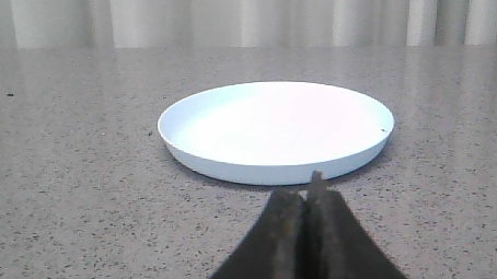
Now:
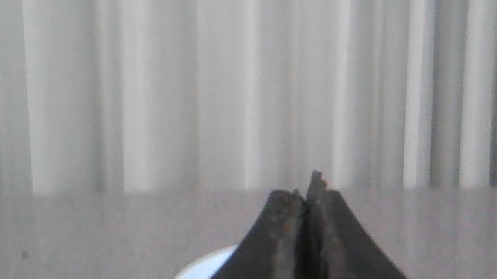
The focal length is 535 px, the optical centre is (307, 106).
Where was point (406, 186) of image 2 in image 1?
[410, 43]
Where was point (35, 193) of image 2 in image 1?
[20, 47]
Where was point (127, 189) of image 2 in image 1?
[117, 45]
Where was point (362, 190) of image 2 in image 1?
[364, 47]
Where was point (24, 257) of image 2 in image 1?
[11, 95]
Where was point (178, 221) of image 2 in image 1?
[172, 69]
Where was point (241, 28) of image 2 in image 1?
out of view
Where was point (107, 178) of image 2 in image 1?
[96, 32]
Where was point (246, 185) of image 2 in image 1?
[243, 41]
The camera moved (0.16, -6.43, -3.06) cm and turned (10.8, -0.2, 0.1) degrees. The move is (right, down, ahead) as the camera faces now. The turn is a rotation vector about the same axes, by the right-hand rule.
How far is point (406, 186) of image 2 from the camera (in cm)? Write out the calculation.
In image 1: (410, 43)
Lens distortion: small
With the camera's turn undone = (410, 43) rotated by (-10.8, 0.2, -0.1) degrees = (411, 144)
Disparity in y = 144 - 186 = -42 px
Pixels from centre = 144 - 106 = 38 px
Depth = (focal length * move down - pixels from centre * move ahead) / disparity = (535 * (-6.43) - 38 * (-3.06)) / (-42) = (-3440.05 - (-116.28)) / (-42) = -3323.77 / (-42) = 79.1 cm
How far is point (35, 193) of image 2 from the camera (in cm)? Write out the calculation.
In image 1: (20, 47)
Lens distortion: small
With the camera's turn undone = (20, 47) rotated by (-10.8, 0.2, -0.1) degrees = (23, 149)
Disparity in y = 149 - 193 = -44 px
Pixels from centre = 149 - 106 = 43 px
Depth = (focal length * move down - pixels from centre * move ahead) / disparity = (535 * (-6.43) - 43 * (-3.06)) / (-44) = (-3440.05 - (-131.58)) / (-44) = -3308.47 / (-44) = 75.2 cm
